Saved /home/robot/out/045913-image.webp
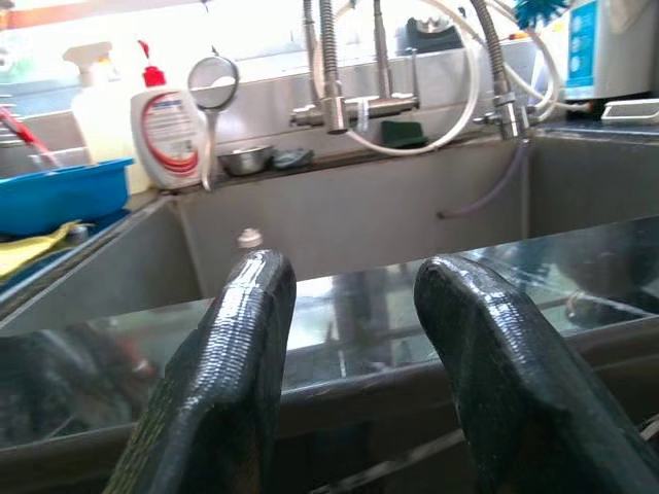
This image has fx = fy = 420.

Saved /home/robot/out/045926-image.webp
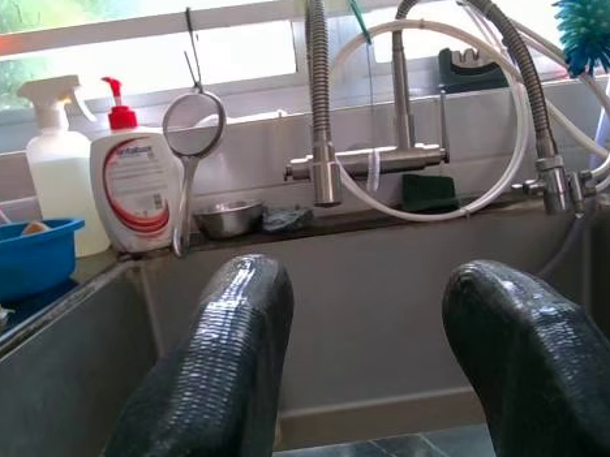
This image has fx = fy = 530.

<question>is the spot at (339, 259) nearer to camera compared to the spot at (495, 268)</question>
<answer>No.</answer>
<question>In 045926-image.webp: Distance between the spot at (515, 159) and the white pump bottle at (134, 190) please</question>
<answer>~42.6 cm.</answer>
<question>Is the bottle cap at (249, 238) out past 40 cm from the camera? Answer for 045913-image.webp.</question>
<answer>Yes.</answer>
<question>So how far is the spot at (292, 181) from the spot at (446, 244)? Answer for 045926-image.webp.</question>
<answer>~19.4 cm.</answer>
